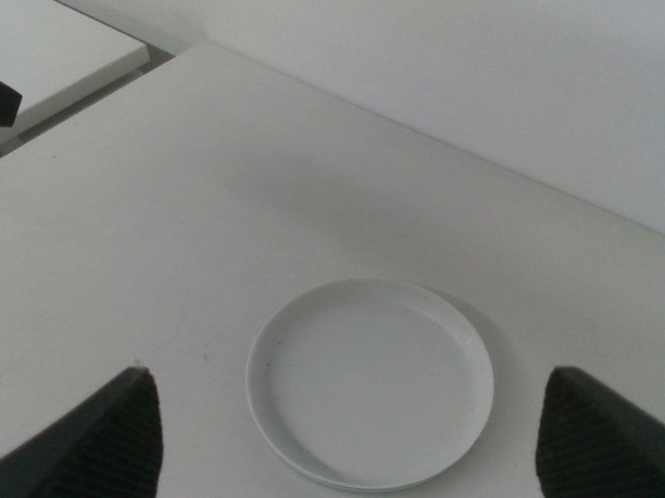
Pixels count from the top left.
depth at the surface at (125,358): 52.5 cm
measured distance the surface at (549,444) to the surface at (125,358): 46.5 cm
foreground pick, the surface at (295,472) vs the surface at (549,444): The surface at (549,444)
